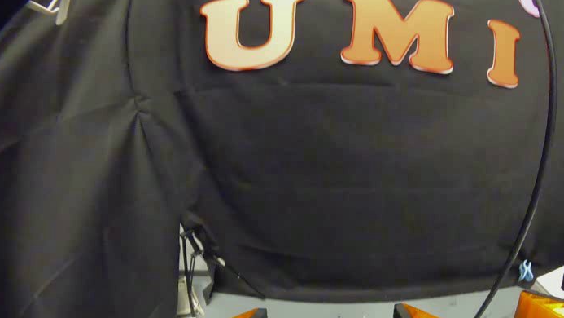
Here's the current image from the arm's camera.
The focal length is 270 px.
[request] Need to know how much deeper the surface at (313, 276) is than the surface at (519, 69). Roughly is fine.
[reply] About 39 centimetres.
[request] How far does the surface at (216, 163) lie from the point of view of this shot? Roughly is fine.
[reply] Roughly 80 centimetres.
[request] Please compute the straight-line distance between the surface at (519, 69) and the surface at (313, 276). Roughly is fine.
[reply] It's about 113 centimetres.
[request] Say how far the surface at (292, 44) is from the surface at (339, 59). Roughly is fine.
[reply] 14 centimetres
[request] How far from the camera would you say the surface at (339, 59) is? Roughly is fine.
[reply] Maybe 66 centimetres.
